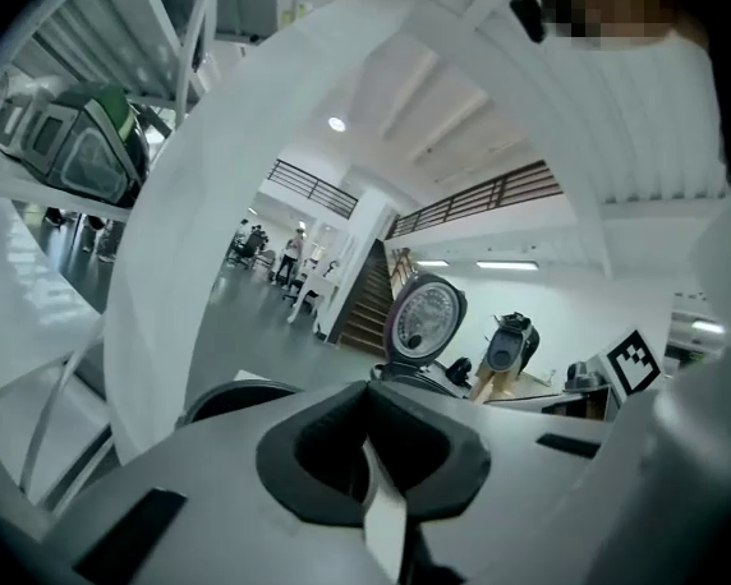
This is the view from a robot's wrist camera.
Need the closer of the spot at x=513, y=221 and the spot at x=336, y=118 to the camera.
spot at x=513, y=221
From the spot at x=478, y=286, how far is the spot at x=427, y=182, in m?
4.20
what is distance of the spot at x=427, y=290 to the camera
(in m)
0.51
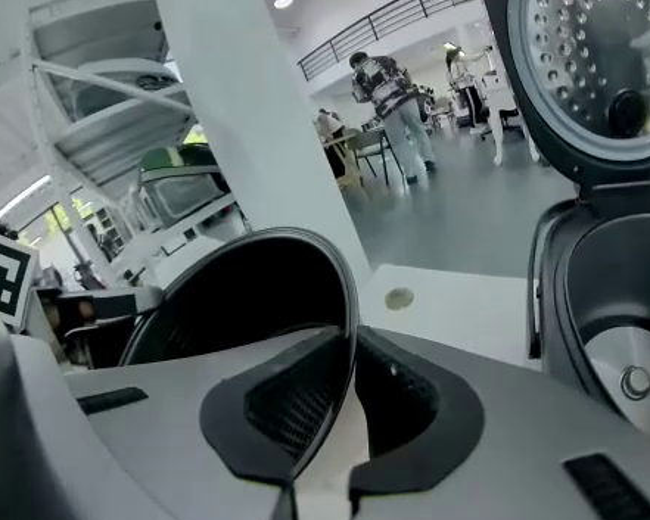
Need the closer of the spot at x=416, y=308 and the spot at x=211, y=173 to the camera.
spot at x=416, y=308
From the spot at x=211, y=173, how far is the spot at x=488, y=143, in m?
3.25
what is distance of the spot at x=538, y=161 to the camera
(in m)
1.38
